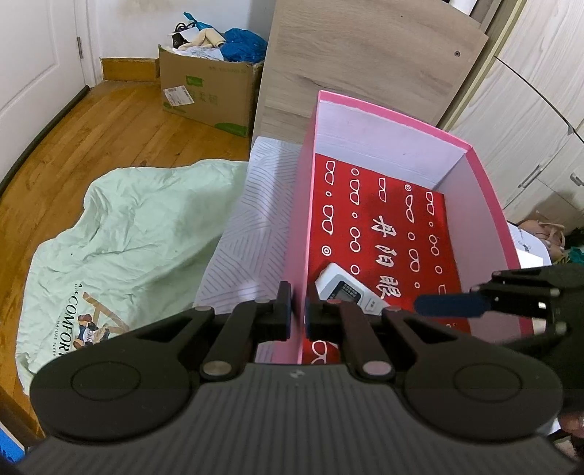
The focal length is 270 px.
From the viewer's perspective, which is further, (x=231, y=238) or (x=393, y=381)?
(x=231, y=238)

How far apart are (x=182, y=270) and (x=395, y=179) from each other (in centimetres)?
47.8

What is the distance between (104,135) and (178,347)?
0.999 meters

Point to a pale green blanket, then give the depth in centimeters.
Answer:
(127, 234), 55.4 centimeters

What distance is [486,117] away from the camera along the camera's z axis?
50.3 cm

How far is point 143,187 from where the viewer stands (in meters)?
0.618

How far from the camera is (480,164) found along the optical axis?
264mm

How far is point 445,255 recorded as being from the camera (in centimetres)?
28.8

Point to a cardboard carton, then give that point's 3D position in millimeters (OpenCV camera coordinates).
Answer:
(204,95), at (-281, -403, 740)

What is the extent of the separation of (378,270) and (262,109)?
0.562m

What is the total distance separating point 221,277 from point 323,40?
0.526 m

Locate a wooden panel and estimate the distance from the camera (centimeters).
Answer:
[369, 61], 50.6 centimeters

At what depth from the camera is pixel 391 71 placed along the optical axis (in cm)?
51.2

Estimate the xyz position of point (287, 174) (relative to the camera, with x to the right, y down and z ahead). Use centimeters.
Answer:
(-0.9, -6.2, 32.3)

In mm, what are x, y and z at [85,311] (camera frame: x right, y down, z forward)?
(-450, 183, 433)

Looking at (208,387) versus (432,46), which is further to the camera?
(432,46)

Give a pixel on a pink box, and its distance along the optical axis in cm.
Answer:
(489, 204), 24.5 cm

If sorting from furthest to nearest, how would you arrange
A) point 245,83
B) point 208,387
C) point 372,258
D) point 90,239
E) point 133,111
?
point 133,111, point 245,83, point 90,239, point 372,258, point 208,387

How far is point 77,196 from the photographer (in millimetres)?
601

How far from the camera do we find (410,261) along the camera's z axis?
0.884 ft

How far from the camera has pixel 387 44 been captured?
46.2cm
